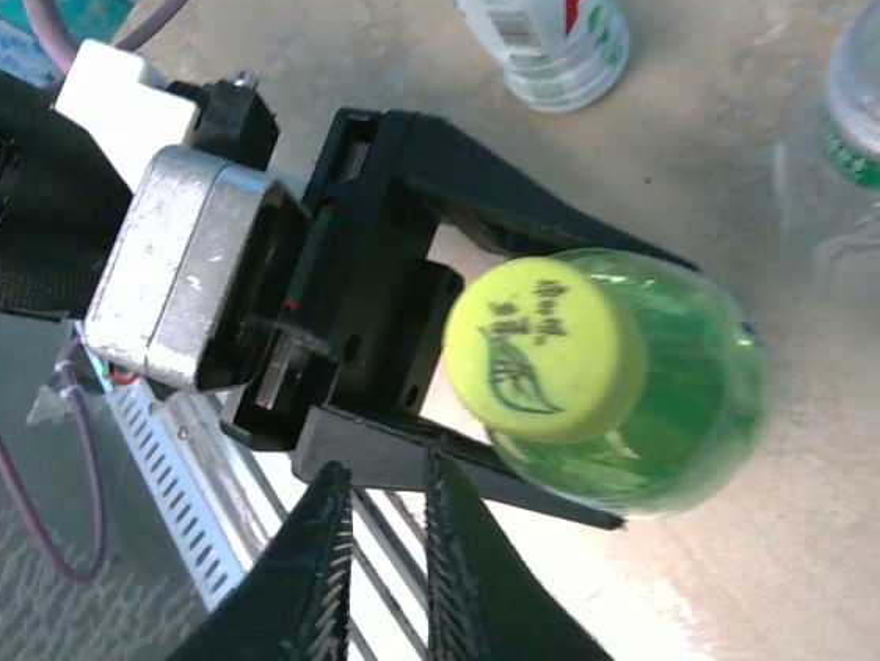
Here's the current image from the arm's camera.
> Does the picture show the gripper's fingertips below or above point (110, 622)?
The gripper's fingertips appear above point (110, 622) in the picture.
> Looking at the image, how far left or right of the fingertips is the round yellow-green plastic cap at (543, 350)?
Approximately 24 mm to the right.
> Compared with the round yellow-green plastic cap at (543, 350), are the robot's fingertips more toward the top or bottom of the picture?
The robot's fingertips are closer to the bottom edge than the round yellow-green plastic cap at (543, 350).
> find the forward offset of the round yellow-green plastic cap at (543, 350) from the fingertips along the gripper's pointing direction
Around 11 mm to go.
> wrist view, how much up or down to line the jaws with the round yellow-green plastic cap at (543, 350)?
Nudge it 19 mm up.
